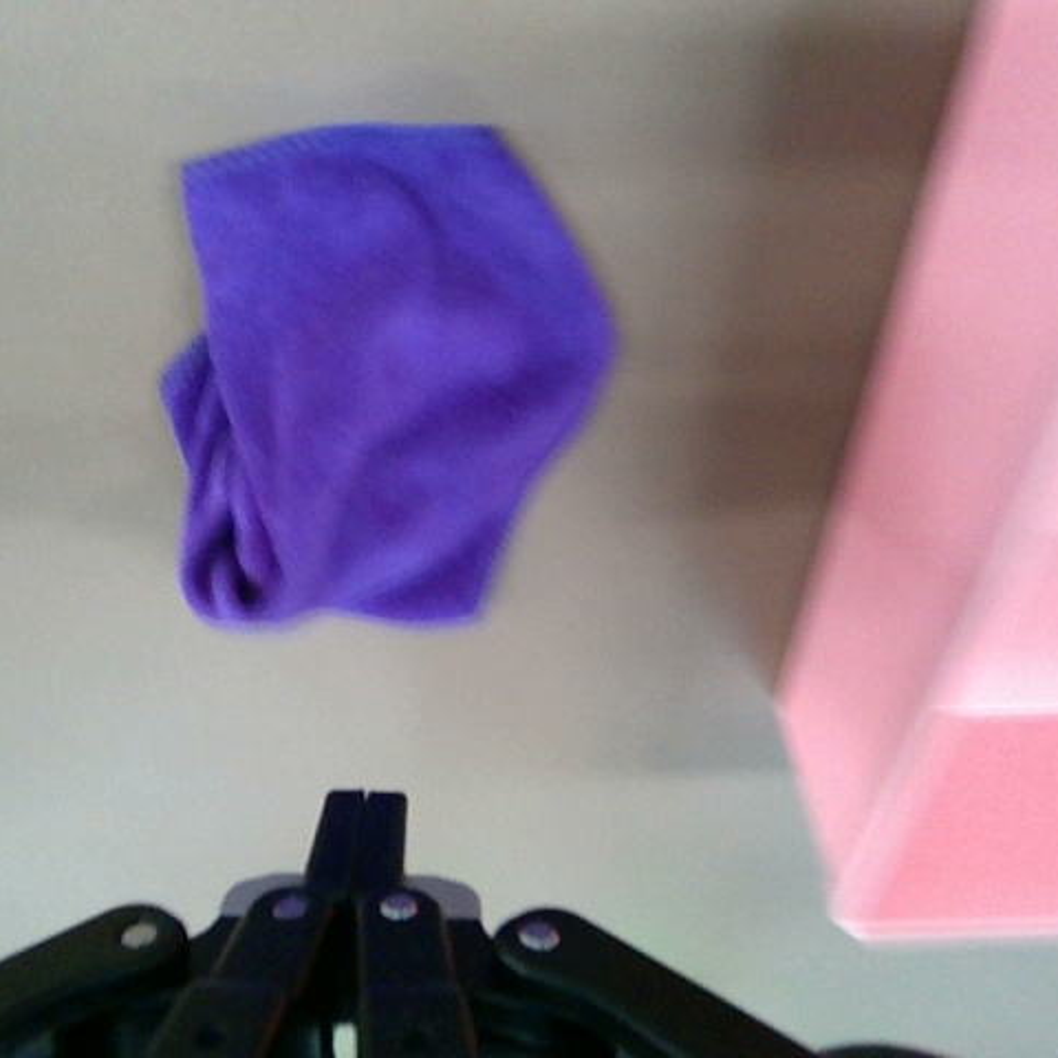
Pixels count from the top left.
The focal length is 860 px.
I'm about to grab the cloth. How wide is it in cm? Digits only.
14.7
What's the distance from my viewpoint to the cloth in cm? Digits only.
27.0
